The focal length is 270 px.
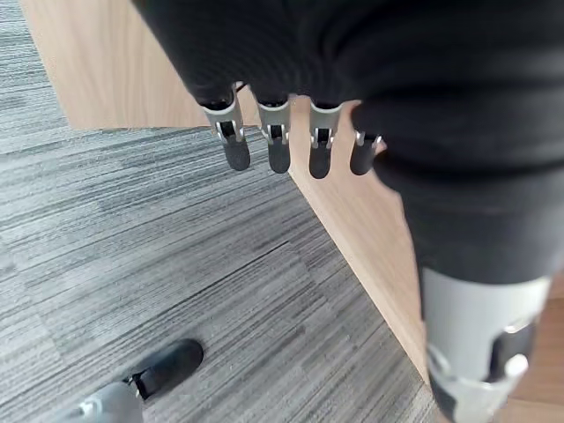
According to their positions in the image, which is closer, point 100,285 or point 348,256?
point 100,285

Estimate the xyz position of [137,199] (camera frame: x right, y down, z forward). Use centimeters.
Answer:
(-27.9, -5.2, 51.3)

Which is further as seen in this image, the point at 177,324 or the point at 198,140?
the point at 198,140

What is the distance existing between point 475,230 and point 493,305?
0.062ft

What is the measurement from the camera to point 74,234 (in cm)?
46.0

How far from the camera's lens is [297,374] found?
521mm

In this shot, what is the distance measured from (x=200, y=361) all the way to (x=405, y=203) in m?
0.494

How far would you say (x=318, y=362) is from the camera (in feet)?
1.787

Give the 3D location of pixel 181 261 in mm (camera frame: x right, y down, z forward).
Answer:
(-196, 62, 504)

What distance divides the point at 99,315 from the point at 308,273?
0.384 m

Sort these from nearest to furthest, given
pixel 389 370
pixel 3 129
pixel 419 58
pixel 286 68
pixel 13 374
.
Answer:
pixel 419 58
pixel 286 68
pixel 13 374
pixel 3 129
pixel 389 370

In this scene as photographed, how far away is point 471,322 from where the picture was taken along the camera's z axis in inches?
2.54

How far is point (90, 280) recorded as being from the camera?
446mm

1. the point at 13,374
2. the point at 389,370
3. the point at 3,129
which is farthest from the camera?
the point at 389,370

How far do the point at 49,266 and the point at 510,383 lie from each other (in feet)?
1.858

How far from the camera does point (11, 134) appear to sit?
474mm

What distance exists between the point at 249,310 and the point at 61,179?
1.327 ft

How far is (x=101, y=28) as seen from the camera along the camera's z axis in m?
0.317

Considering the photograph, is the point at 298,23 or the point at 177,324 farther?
the point at 177,324

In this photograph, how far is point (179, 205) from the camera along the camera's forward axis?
53.7cm

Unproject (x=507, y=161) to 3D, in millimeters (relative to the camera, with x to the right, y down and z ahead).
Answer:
(39, -12, 49)

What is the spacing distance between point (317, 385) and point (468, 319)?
543mm

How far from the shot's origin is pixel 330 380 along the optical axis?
1.778 feet
